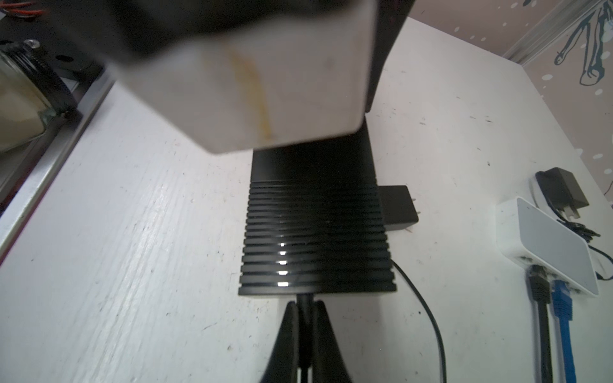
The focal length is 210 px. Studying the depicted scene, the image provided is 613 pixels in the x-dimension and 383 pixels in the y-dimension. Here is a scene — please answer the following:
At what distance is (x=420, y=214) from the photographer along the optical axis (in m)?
0.227

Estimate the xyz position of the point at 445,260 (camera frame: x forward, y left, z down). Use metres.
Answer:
(0.212, -0.138, 0.067)

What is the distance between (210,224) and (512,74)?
665 millimetres

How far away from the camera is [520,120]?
39.1 cm

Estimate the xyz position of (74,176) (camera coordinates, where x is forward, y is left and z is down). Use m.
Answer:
(0.150, 0.162, -0.007)

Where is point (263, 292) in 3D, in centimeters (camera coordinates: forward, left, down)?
(8.5, 1.6, 3.8)

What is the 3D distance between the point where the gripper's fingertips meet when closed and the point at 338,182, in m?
0.057

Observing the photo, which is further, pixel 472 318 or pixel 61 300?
pixel 472 318

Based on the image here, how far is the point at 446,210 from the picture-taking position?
0.241m

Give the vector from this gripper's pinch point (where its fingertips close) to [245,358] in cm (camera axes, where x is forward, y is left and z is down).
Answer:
(4.2, 3.7, 5.1)

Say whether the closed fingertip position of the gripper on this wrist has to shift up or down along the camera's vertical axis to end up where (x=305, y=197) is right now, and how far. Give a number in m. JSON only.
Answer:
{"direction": "up", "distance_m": 0.046}

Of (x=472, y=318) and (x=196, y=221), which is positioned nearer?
(x=196, y=221)

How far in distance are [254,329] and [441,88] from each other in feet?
1.342

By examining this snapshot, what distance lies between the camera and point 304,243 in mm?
93

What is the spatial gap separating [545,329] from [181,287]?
0.312 metres

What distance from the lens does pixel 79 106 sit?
170 millimetres

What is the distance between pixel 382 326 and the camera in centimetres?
16.8

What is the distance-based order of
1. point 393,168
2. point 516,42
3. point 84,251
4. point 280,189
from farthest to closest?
point 516,42 > point 393,168 > point 84,251 > point 280,189

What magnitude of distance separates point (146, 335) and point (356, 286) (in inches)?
5.13

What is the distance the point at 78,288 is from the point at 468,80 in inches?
22.30

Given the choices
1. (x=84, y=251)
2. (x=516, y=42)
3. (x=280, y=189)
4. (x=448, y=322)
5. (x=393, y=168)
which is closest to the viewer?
(x=280, y=189)

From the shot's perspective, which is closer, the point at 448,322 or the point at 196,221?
the point at 196,221

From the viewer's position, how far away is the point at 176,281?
14.2cm

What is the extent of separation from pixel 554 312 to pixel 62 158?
46.1 cm

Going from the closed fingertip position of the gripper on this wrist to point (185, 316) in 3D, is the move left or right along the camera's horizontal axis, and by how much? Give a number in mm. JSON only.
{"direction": "left", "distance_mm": 75}

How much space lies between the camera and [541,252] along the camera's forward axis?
0.225 metres

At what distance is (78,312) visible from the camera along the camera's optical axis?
123 millimetres
